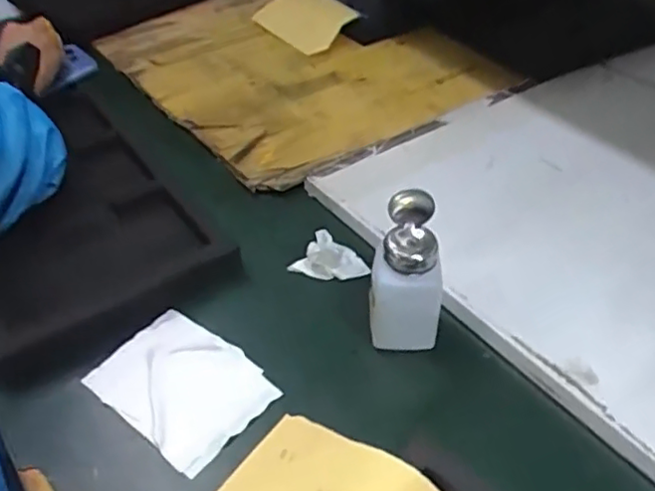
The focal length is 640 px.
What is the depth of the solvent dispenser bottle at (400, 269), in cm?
49.9
